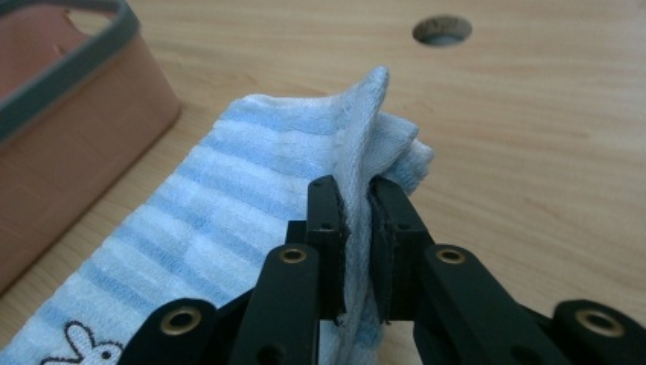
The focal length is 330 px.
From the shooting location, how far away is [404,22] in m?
0.30

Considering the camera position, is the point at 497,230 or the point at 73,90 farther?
the point at 73,90

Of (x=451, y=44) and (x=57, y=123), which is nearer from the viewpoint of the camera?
(x=57, y=123)

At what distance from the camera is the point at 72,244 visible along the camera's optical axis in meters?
0.23

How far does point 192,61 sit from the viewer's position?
0.34 m

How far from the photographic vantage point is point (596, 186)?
0.17 meters

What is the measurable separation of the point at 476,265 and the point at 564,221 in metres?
0.14

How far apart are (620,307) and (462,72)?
17.6cm

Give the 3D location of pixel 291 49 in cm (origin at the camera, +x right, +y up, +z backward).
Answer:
(-2.9, 12.7, -31.5)

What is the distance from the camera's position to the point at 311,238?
76mm

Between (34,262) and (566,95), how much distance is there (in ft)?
1.22

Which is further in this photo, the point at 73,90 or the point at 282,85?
the point at 282,85

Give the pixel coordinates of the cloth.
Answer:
[252,189]

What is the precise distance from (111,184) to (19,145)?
68 mm

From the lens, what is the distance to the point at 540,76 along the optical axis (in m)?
0.23

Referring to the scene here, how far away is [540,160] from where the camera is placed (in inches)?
7.51

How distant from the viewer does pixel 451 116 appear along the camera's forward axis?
22.4 cm

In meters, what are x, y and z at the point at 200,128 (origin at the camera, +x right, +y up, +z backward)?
(-0.100, 0.044, -0.272)
